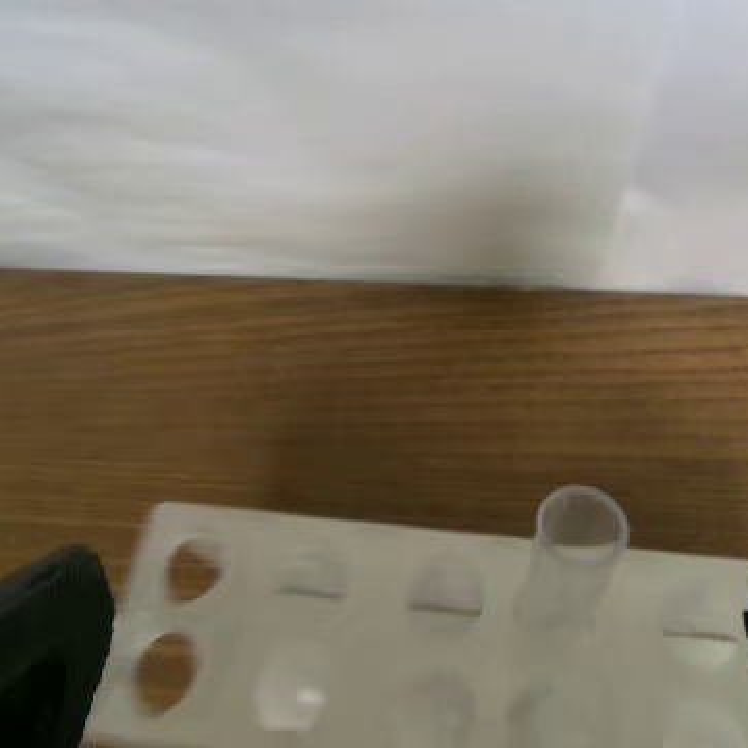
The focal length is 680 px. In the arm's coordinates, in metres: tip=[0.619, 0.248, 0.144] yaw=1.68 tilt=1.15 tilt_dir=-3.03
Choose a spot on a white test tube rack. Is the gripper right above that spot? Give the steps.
White test tube rack: pixel (387, 622)
Spot straight below the gripper: (457, 655)
Offset right in the picture ≈ -0.016 m
Offset up in the picture ≈ 0.007 m
Picture right, in the arm's axes = (cos(yaw), sin(yaw)) = (cos(1.68), sin(1.68)) = (-0.109, 0.994)
Picture up, in the arm's axes = (-sin(yaw), cos(yaw)) = (-0.994, -0.109)
Move = offset right * picture right + offset up * picture up = -0.016 * (-0.109, 0.994) + 0.007 * (-0.994, -0.109) = (-0.005, -0.017) m
New position = tip + move = (0.619, 0.248) + (-0.005, -0.017) = (0.614, 0.231) m
Distance to move = sqrt((-0.005)^2 + (-0.017)^2) = 0.018 m
Lined up (within 0.02 m)? 0.018 < 0.02, so yes
